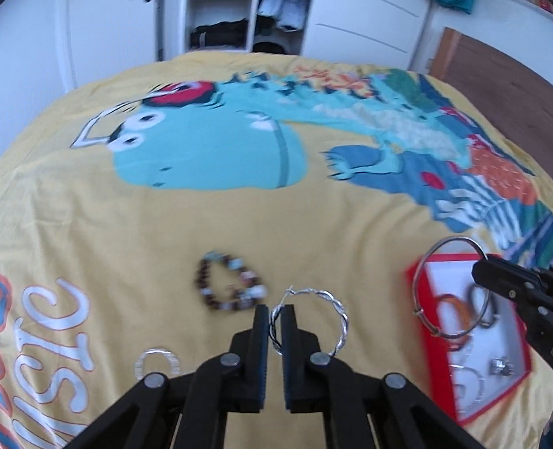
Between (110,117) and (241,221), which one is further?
(110,117)

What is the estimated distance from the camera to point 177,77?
0.610 m

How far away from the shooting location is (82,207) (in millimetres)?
260

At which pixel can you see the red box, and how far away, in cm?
[423,298], 22.8 cm

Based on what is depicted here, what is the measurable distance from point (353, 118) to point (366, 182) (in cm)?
24.7

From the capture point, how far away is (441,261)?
0.852 feet

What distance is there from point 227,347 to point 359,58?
5.199 ft

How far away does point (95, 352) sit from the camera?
0.527 ft

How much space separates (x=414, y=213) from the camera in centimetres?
33.4

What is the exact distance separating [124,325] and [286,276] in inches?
6.77

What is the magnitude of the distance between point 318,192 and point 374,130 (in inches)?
11.22

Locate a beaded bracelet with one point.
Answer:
[230,286]

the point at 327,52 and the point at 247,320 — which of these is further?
the point at 327,52

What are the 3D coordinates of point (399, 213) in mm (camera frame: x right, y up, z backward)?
(180, 19, -327)

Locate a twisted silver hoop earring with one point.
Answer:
[336,314]

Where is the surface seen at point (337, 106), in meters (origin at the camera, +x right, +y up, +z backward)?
(0.153, 0.301, -0.557)

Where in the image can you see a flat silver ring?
(158,359)

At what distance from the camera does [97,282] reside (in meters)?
0.205

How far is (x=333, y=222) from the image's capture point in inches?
11.78

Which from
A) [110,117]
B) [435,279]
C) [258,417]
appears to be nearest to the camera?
[258,417]

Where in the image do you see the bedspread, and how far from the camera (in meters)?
(199,226), 0.267 meters

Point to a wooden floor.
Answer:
(518,75)

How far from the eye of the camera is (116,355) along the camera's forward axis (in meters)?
0.166
